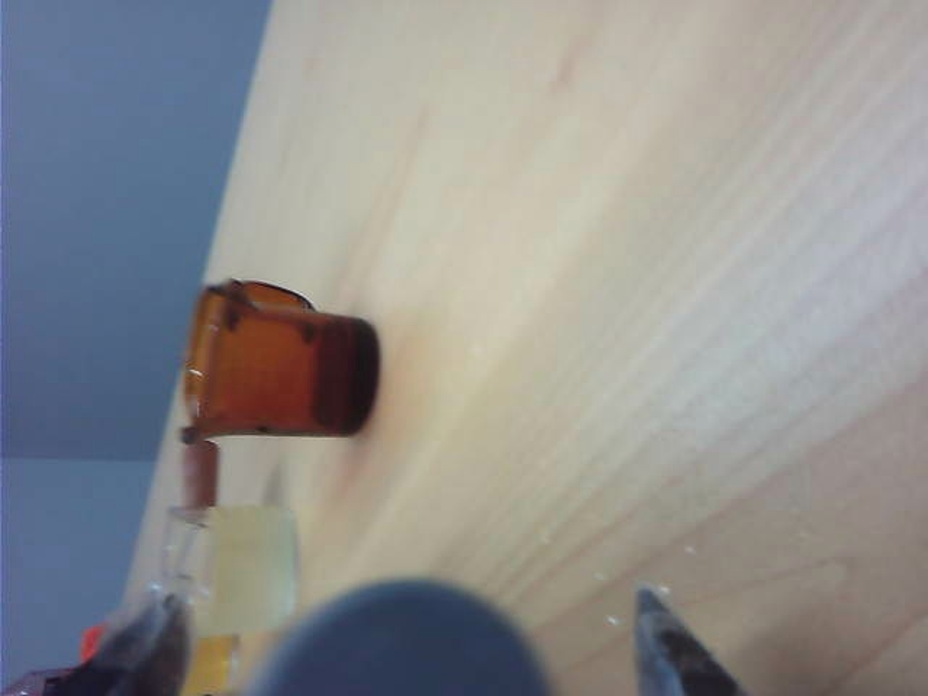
> tool tip to the amber cup, distance please
I need it in cm.
15.4
